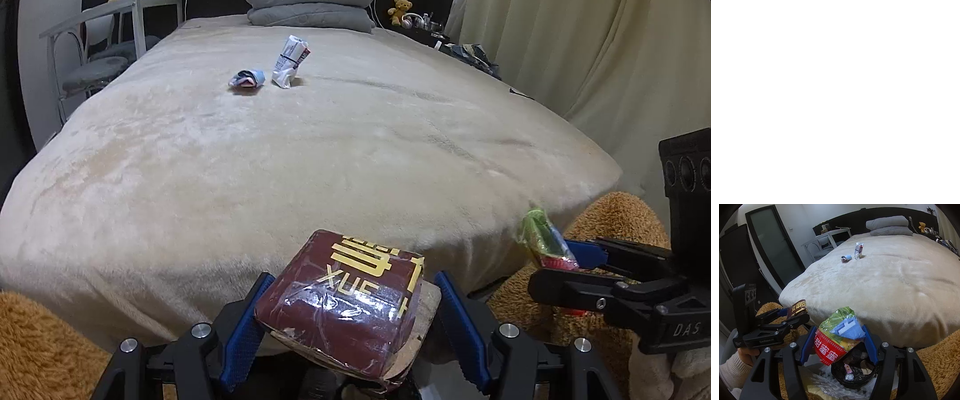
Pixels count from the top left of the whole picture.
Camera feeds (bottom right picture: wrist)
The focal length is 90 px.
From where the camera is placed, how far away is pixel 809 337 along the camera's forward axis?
0.090 meters

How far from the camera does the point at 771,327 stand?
11.7cm

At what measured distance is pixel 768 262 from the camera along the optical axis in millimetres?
1070

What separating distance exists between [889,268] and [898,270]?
0.124ft

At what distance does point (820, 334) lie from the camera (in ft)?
0.325

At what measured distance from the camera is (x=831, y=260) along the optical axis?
50.8cm

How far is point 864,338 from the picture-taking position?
99 mm

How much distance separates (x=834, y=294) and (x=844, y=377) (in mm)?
479

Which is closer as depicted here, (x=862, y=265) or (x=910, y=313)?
(x=910, y=313)

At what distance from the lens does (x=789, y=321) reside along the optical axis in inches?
5.62

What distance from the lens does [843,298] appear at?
260 mm

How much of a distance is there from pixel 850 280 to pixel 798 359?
28.3cm

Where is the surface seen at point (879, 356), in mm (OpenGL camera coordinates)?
(35, -44, -63)

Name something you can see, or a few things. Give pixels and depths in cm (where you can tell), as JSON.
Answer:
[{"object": "white wrapper", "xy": [858, 251], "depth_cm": 38.0}, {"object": "brown fluffy rug", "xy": [937, 362]}]

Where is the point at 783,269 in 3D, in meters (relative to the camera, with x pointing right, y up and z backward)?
(-0.980, 0.615, -1.373)

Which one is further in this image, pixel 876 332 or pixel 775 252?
pixel 775 252

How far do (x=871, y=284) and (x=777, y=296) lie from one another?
4.637ft

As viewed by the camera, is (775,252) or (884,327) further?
(775,252)
